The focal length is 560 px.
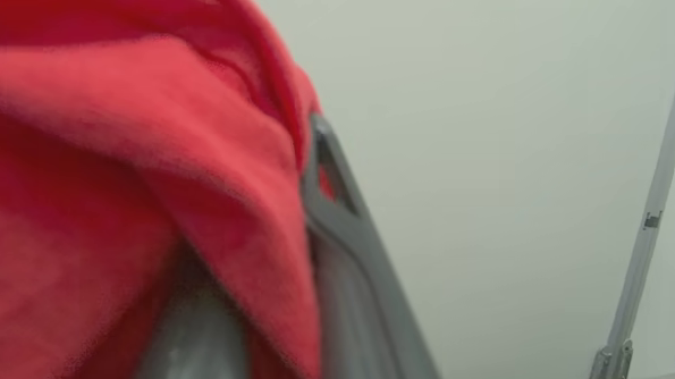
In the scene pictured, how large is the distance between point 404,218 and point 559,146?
0.315 metres

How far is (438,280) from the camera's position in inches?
35.12

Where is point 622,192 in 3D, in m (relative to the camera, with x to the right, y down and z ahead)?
(0.519, 0.003, 1.065)

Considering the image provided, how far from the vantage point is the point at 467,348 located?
0.982 m

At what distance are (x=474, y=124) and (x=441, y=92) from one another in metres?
0.083

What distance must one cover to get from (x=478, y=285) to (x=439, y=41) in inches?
16.20

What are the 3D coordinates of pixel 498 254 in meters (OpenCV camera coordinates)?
(0.257, 0.102, 0.945)

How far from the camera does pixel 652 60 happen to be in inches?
39.01

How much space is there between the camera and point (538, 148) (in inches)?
35.77

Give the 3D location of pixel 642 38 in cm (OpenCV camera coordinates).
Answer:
(52.1, -25.9, 95.5)

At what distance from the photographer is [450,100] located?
2.583 ft

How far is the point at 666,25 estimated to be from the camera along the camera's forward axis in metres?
0.979

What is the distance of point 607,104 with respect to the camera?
965 mm

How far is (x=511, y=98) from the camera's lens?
845mm

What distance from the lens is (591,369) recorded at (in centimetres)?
120.6
